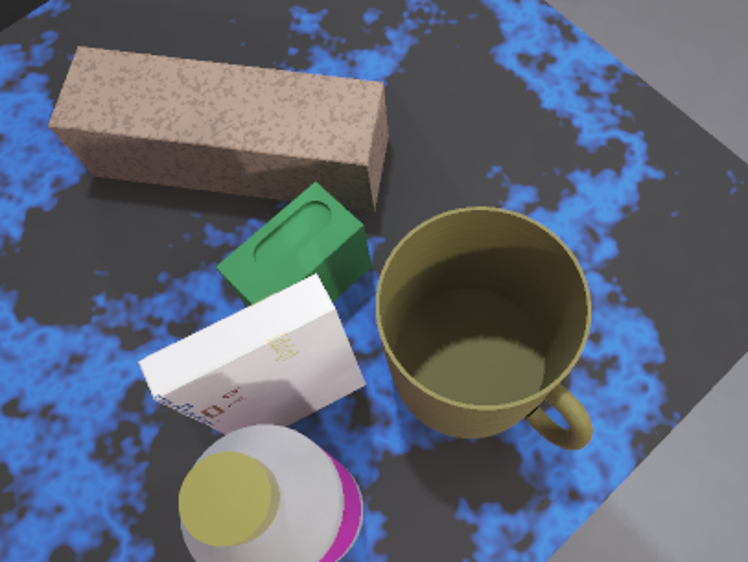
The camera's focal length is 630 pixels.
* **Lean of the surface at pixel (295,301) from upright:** 90°
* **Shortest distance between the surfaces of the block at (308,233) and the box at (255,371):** 1.1 inches
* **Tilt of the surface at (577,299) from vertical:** 1°
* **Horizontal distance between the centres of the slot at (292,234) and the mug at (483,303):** 4.3 inches
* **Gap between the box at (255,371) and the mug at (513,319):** 0.6 inches
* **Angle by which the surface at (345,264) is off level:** 90°
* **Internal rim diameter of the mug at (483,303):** 3.6 inches
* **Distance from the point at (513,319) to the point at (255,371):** 6.8 inches
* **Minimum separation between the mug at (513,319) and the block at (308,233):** 1.4 inches
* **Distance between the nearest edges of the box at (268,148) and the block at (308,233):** 0.6 inches
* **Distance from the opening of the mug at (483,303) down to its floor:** 3.7 inches
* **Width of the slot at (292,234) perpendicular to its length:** 0.7 inches
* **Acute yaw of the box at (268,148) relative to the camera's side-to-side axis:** 10°
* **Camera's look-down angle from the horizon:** 67°
